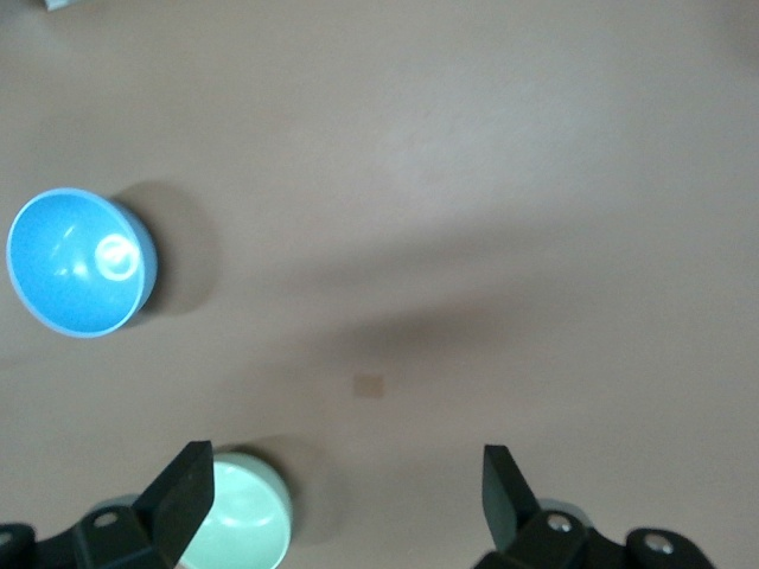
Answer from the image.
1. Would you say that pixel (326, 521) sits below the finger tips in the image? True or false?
True
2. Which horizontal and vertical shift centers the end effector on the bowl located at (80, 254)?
28.7 centimetres to the left / 5.8 centimetres up
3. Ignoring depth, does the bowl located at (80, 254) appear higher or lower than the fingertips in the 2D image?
Higher
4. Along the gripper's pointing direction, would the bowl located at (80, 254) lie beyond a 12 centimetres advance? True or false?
True
